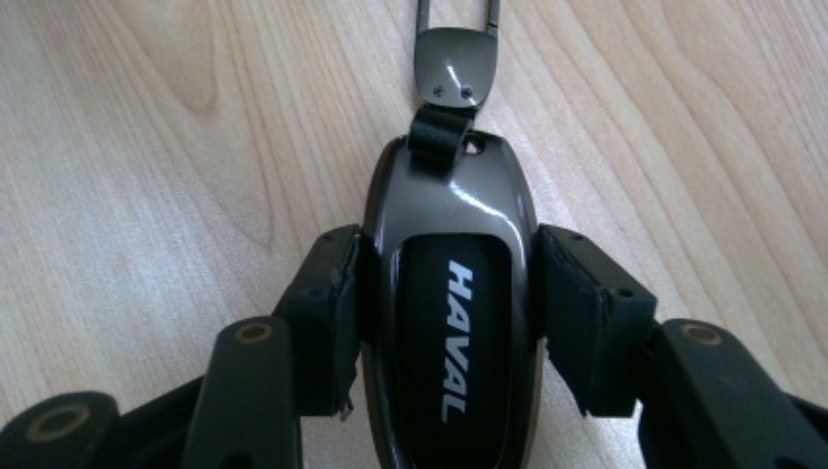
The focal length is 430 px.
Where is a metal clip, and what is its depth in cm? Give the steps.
Position in the image: (455, 51)
Edges: (414, 55), (494, 59)
Size in the image = √((494 - 414)² + (59 - 55)²) = 80 px
Real size ≈ 2.0 cm
Depth = focal length × real size / size in the image = 430 × 2.0 / 80 = 10.8 cm
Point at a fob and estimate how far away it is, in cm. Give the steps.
Position in the image: (450, 327)
Edges: (362, 303), (530, 297)
Size in the image = √((530 - 362)² + (303 - 297)²) = 168 px
Real size ≈ 3.3 cm
Depth = focal length × real size / size in the image = 430 × 3.3 / 168 = 8.4 cm
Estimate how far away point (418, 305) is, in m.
0.08
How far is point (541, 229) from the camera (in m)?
0.09
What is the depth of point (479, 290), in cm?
8.2
